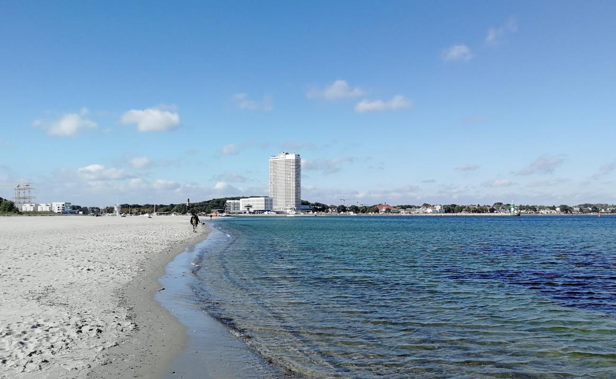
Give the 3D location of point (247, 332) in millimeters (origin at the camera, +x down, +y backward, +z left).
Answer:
(3536, -10148, 1490)

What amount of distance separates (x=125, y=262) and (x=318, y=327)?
14.1 m

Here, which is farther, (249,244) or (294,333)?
(249,244)

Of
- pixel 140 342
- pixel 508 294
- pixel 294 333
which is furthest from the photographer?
pixel 508 294

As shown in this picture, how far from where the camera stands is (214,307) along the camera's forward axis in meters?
13.0

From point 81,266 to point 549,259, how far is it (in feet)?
91.5

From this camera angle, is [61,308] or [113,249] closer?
[61,308]

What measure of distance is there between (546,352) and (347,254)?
72.1 ft

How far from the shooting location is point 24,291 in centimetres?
1202

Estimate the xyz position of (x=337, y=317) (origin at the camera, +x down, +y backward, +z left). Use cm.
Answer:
(368, -1180, -84)

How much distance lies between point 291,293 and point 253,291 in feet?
5.11

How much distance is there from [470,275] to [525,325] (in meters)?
9.52

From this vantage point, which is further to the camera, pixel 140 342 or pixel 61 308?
pixel 61 308

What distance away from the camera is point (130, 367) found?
710 cm

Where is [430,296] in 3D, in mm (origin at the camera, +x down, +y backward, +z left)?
(3906, -15039, -4460)

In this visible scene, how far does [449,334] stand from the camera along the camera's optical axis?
10.3 metres

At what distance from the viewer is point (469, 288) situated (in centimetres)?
1677

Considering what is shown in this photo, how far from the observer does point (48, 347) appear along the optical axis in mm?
7445

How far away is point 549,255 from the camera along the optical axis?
3053cm

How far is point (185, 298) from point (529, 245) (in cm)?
3713

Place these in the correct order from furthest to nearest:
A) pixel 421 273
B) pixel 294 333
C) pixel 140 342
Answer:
pixel 421 273 > pixel 294 333 > pixel 140 342

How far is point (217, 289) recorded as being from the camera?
53.0 feet

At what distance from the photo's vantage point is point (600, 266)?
24266mm
